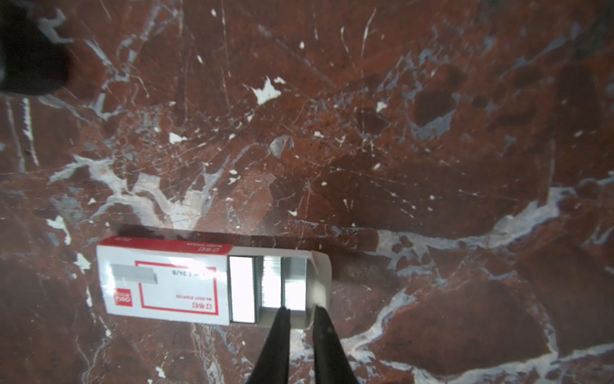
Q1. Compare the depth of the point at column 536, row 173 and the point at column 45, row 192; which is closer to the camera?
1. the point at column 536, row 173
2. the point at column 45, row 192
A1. 1

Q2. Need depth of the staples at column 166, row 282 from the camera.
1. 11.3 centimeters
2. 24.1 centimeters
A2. 1

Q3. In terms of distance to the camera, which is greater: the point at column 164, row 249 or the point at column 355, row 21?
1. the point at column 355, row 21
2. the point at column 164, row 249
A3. 2

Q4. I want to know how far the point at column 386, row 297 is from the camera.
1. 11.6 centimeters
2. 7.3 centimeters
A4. 1

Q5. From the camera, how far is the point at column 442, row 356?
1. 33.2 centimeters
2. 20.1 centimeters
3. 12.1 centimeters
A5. 3

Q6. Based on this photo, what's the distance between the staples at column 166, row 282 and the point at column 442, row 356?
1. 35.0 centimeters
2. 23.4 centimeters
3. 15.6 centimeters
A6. 3

